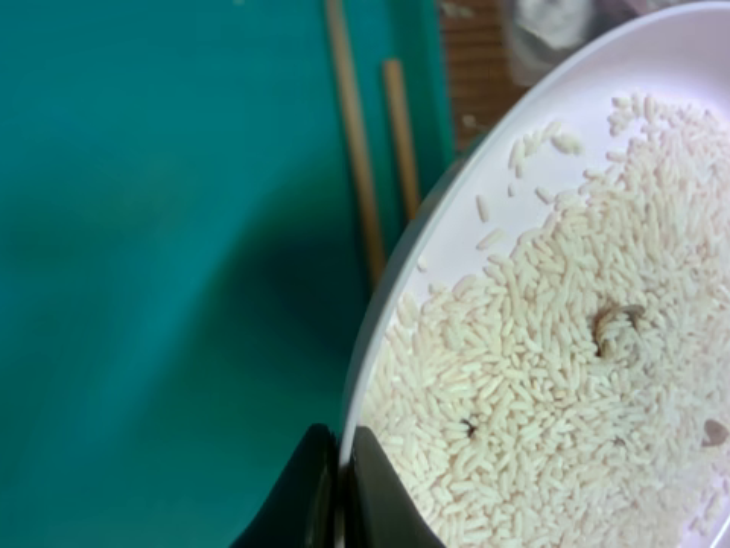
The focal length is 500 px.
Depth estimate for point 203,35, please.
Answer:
187 mm
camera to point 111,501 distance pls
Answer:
170 mm
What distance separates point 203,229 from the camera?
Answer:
187 mm
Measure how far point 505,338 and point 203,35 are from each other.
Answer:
162 mm
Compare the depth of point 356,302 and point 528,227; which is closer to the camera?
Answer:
point 528,227
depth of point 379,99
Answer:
228 mm
